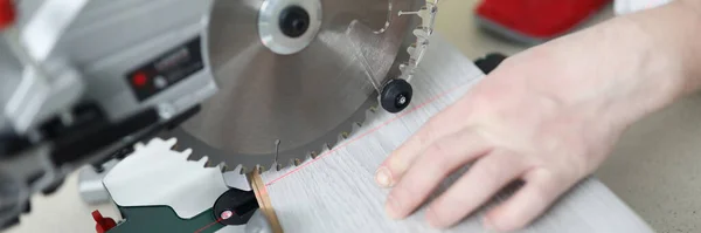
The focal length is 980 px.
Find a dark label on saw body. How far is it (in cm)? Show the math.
Pixel: (166, 69)
Endpoints: (132, 89), (201, 49)
Apparent span = sqrt((201 - 132)**2 + (89 - 49)**2) = 80 px
Actual span ~ 5.6 cm
Depth = focal length * actual span / apparent span = 980 * 5.6 / 80 = 68.6 cm
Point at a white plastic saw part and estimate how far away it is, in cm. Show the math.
Pixel: (165, 179)
Endpoints: (108, 173), (227, 187)
Apparent span = sqrt((227 - 108)**2 + (187 - 173)**2) = 120 px
Actual span ~ 10.9 cm
Depth = focal length * actual span / apparent span = 980 * 10.9 / 120 = 89.0 cm
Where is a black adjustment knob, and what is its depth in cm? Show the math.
Pixel: (235, 206)
Endpoints: (213, 213), (257, 200)
Apparent span = sqrt((257 - 213)**2 + (213 - 200)**2) = 46 px
Actual span ~ 4.1 cm
Depth = focal length * actual span / apparent span = 980 * 4.1 / 46 = 87.3 cm
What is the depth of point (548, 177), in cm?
78.8
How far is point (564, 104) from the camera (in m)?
0.805
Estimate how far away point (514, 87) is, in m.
0.813
